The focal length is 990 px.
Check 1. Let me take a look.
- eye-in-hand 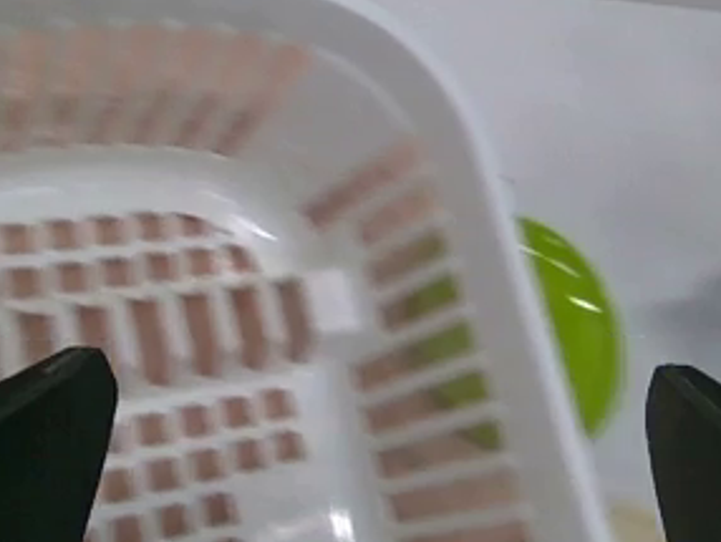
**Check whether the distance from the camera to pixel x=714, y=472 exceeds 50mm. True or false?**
true

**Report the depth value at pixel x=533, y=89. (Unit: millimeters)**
677mm

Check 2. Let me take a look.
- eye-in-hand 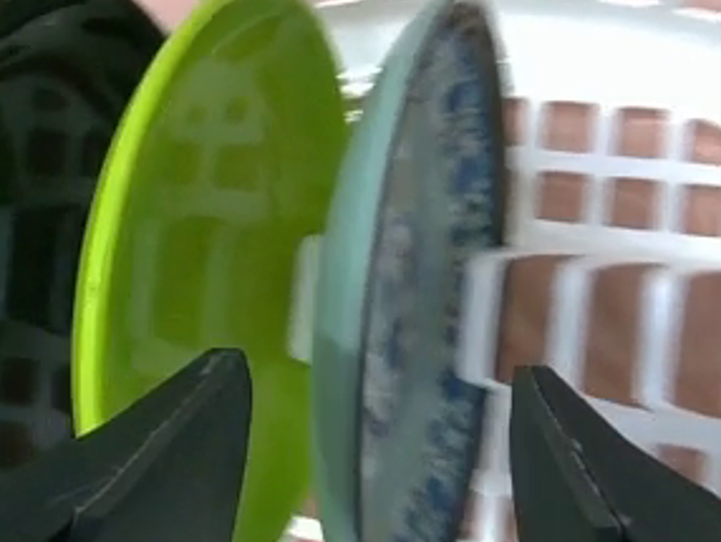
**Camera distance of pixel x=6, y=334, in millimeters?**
236mm

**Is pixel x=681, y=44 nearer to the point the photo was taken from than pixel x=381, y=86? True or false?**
false

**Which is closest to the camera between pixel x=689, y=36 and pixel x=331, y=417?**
pixel x=331, y=417

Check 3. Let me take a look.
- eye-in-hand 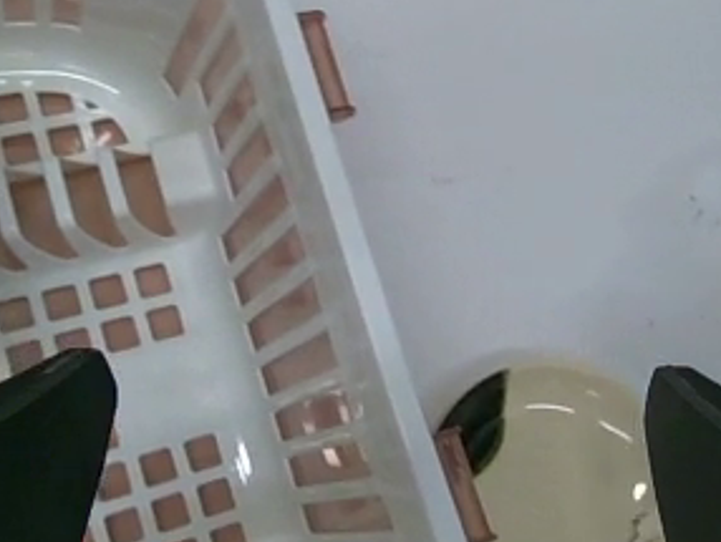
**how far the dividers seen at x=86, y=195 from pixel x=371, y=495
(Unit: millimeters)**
197mm

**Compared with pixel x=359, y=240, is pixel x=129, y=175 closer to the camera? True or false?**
false

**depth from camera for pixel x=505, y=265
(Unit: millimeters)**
559mm

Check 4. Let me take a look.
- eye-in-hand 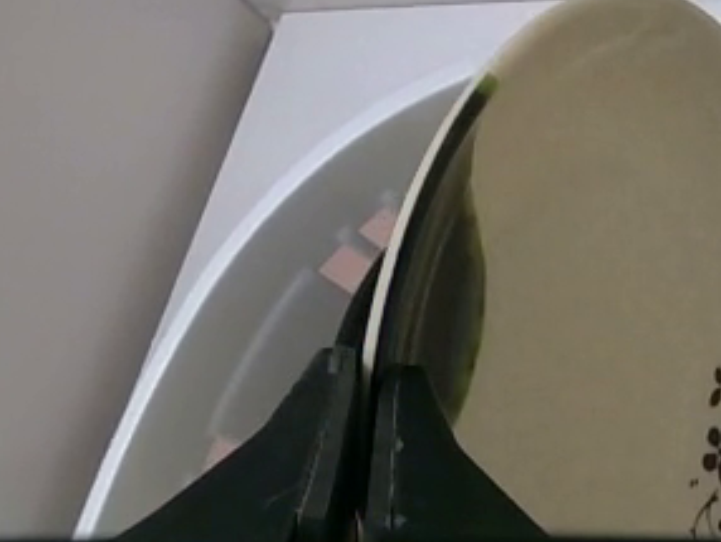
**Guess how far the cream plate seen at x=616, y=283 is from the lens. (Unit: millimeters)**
200mm

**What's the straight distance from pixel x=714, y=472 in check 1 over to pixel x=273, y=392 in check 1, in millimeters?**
403mm

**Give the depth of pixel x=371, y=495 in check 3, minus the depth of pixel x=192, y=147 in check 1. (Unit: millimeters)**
-117mm

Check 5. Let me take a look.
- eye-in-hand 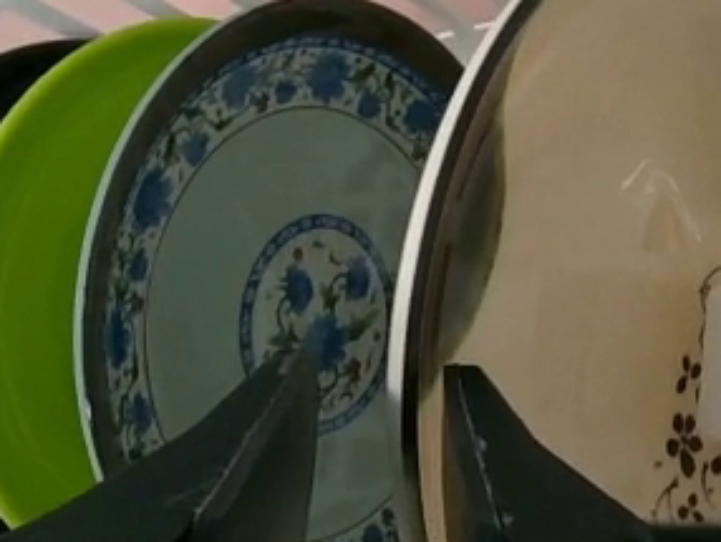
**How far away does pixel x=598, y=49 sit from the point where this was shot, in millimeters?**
171mm

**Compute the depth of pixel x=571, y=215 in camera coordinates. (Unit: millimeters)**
179mm

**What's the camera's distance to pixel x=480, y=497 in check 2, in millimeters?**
305mm

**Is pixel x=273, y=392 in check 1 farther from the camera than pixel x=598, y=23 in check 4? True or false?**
true

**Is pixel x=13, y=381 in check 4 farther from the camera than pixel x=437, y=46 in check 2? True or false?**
true

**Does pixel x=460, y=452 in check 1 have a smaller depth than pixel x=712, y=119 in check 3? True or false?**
true

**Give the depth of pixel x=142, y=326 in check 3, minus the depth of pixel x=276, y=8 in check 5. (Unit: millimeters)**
269mm

